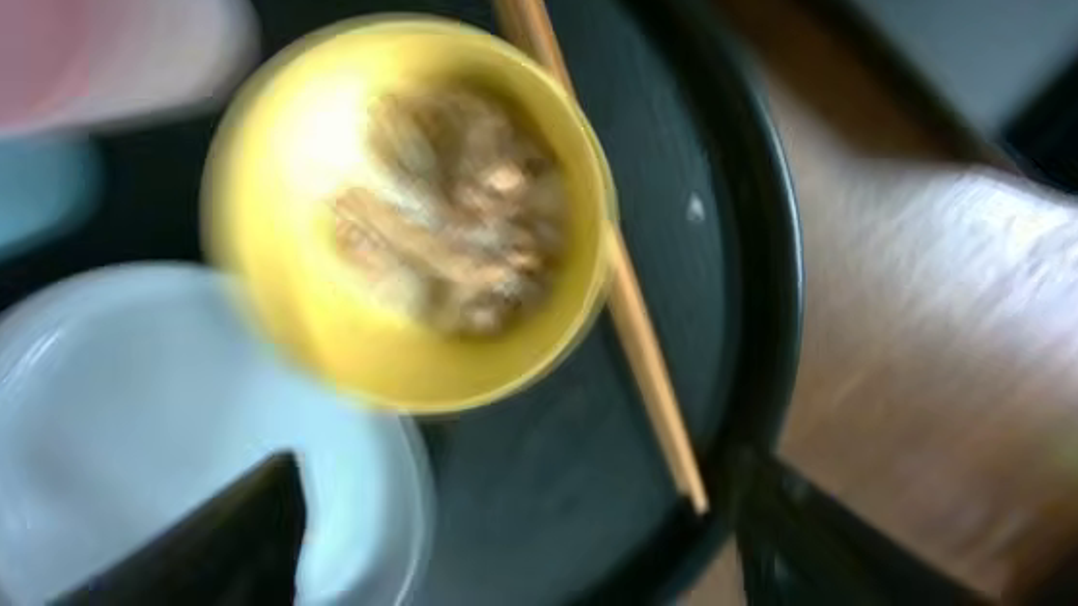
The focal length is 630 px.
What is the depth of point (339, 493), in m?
0.260
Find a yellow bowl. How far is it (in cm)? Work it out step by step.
Position in the image: (292, 201)
Opposite edges: (259, 70), (571, 350)
Size in the image = √((571 − 259)² + (350 − 70)²) = 419 px
Physical size ≈ 15.2 cm
Depth = focal length × physical size ÷ size in the image = 630 × 15.2 ÷ 419 = 22.9 cm
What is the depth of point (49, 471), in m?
0.260
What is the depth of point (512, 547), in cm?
26.7
